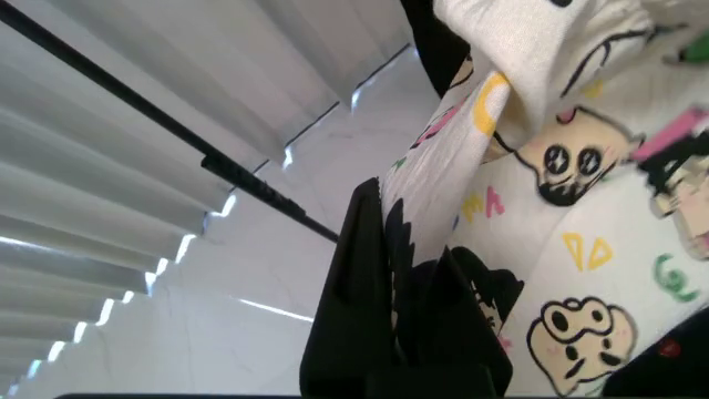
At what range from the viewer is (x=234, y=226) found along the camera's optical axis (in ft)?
5.352

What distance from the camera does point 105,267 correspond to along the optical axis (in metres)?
1.615

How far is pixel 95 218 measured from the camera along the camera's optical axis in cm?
141.9

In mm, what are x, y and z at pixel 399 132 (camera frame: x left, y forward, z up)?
(-187, 1411, 273)

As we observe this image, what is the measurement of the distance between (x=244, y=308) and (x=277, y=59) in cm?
97.3

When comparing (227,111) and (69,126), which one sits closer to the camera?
(69,126)

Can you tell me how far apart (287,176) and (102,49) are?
0.798m

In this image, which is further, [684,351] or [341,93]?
[341,93]

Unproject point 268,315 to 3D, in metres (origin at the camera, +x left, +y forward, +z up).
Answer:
(0.312, 1.345, -0.427)

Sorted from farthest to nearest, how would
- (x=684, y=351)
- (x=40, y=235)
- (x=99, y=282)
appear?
1. (x=99, y=282)
2. (x=40, y=235)
3. (x=684, y=351)

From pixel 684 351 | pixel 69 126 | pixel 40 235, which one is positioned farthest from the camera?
pixel 40 235

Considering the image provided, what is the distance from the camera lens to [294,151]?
1.652m

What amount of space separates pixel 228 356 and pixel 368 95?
120.1 centimetres

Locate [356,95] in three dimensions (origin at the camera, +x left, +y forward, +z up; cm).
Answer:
(-1.9, 158.8, 46.9)

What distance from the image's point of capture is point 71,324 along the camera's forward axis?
70.71 inches

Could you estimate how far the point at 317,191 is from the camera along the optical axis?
1496mm

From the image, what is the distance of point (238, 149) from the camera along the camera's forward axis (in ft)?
5.032

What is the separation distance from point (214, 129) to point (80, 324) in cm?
132.4

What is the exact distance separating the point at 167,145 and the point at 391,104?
0.909 meters

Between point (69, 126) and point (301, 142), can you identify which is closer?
point (69, 126)

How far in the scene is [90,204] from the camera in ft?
4.513

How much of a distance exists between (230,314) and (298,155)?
28.74 inches

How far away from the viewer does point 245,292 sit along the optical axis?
4.742 ft
